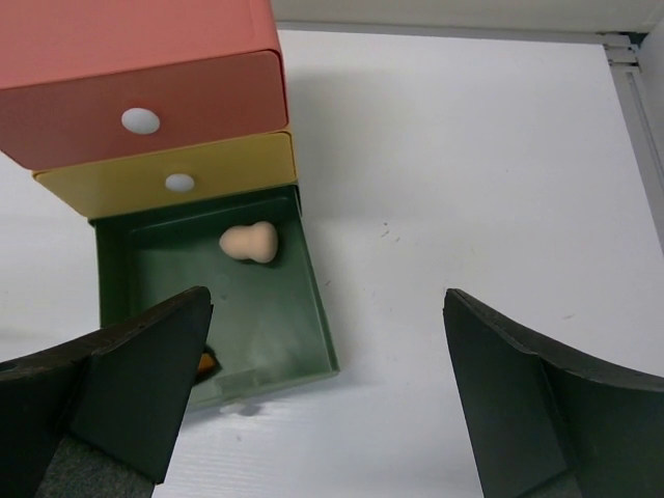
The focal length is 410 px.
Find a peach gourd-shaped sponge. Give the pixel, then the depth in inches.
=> [249, 244], 16 in
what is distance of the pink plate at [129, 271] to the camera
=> I can't find the pink plate in this picture.
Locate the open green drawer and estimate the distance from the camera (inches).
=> [316, 311], 16 in
